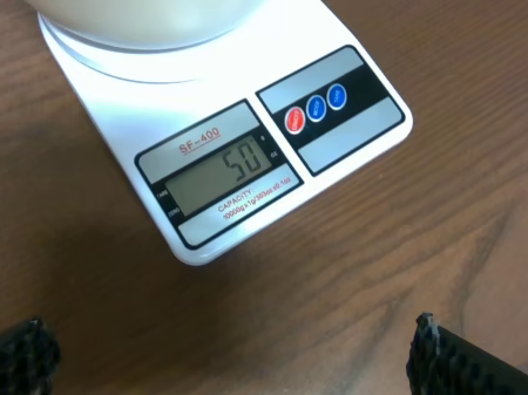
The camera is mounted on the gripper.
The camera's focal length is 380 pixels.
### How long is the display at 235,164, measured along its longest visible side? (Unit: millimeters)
50 millimeters

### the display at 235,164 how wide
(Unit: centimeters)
2.0 centimeters

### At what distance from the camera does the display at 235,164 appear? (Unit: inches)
7.5 inches

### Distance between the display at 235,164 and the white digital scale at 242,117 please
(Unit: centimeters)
2.6 centimeters

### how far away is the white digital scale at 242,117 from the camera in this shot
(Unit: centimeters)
19.7 centimeters

